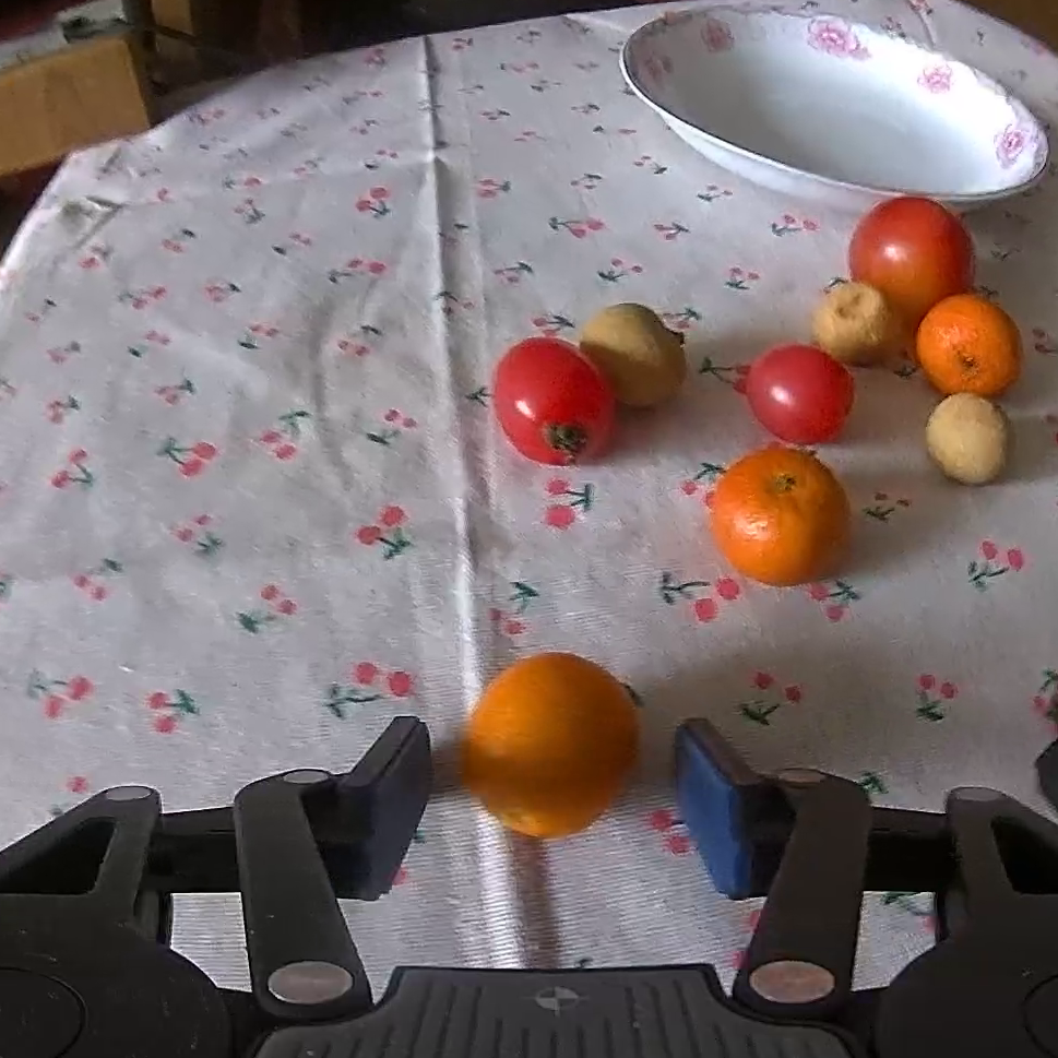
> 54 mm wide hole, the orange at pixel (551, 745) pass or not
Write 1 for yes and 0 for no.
1
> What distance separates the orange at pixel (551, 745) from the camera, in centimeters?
From the viewpoint of this photo, the orange at pixel (551, 745) is 14.3 cm away.
